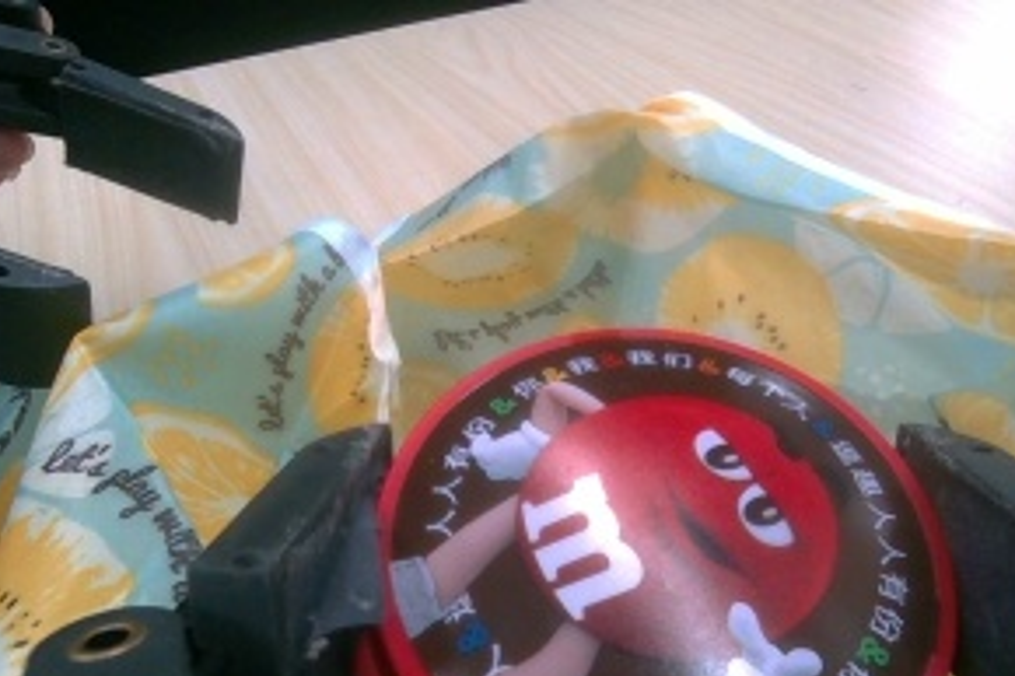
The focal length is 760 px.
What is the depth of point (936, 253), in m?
0.121
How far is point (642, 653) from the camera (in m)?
0.068
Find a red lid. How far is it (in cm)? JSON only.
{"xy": [659, 656], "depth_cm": 6.8}
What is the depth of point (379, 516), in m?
0.075
